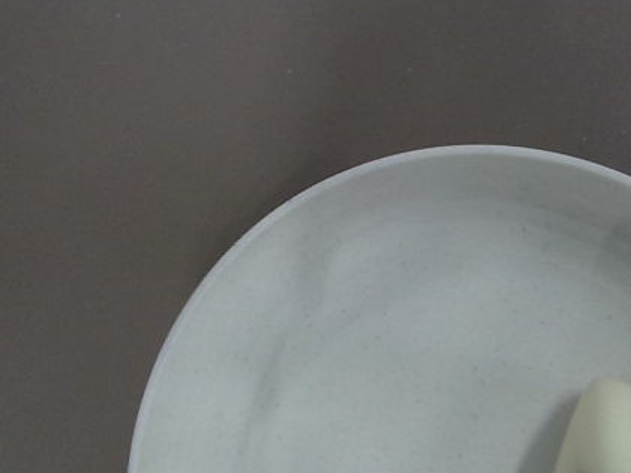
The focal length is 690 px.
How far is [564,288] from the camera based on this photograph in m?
0.204

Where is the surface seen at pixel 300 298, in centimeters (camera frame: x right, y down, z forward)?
(-0.5, 2.0, 22.3)

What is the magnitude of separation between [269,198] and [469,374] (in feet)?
0.297

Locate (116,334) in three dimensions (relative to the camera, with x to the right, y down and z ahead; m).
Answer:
(-0.070, 0.035, 0.255)

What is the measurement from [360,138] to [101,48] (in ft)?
0.374

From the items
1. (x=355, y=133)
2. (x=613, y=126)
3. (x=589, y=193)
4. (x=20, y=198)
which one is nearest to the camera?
(x=589, y=193)

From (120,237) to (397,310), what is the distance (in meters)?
0.108

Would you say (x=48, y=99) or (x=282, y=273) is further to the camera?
(x=48, y=99)

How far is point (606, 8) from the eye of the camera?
0.216 metres

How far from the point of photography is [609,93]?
21.2 centimetres

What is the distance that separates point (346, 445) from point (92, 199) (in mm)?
131

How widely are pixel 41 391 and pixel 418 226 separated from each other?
5.89 inches

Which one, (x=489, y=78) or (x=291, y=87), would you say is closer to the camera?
(x=489, y=78)

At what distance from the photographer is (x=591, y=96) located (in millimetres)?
214

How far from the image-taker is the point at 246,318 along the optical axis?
221 mm

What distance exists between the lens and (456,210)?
8.26 inches

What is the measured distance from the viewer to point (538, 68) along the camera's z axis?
0.724 feet

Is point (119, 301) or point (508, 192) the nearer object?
point (508, 192)

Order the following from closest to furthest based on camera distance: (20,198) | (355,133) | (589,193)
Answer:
(589,193), (355,133), (20,198)

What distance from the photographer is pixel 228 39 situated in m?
0.259

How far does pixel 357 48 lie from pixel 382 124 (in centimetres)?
3.0

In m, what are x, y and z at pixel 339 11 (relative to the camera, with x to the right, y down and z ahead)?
(0.009, -0.081, 0.246)

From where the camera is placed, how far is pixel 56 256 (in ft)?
0.877
